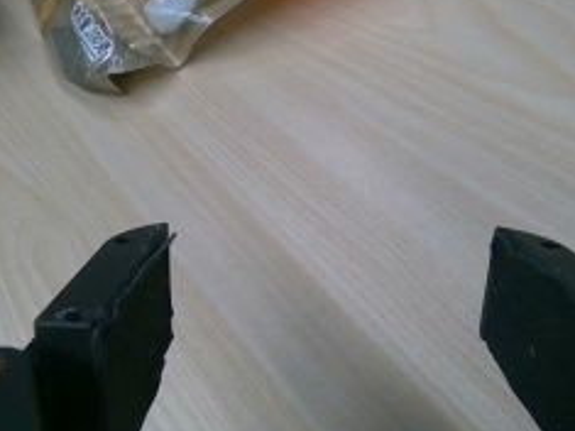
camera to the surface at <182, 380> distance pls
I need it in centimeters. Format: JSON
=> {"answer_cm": 15.2}
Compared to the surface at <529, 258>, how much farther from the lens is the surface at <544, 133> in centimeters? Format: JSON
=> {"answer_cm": 8.2}
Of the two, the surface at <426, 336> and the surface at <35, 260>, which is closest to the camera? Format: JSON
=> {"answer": "surface at <426, 336>"}
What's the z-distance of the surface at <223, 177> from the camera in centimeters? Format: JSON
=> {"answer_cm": 18.8}
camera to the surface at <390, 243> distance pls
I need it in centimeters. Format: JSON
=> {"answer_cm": 16.0}
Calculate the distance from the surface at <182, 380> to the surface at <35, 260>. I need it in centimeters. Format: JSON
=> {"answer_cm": 7.7}
